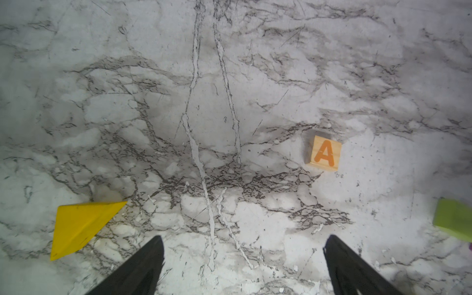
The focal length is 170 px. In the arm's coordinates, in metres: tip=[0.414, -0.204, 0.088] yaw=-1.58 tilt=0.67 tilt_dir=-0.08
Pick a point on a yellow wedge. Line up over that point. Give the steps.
Yellow wedge: at (79, 227)
Where the gripper would land: (236, 219)
Error right in the picture ≈ -0.135 m
Error up in the picture ≈ 0.001 m
Picture right, in the arm's axes = (cos(yaw), sin(yaw)) = (cos(-1.58), sin(-1.58)) = (-0.009, -1.000)
Picture up, in the arm's axes = (-sin(yaw), cos(yaw)) = (1.000, -0.009)
Move = error right × picture right + error up × picture up = -0.135 × (-0.009, -1.000) + 0.001 × (1.000, -0.009) = (0.002, 0.135) m
Target = tip + move = (0.414, -0.204) + (0.002, 0.135) = (0.416, -0.069) m
Length of the move = √(0.002² + 0.135²) = 0.135 m
Lined up to begin with (within 0.02 m)? 0.135 ≥ 0.02, so no
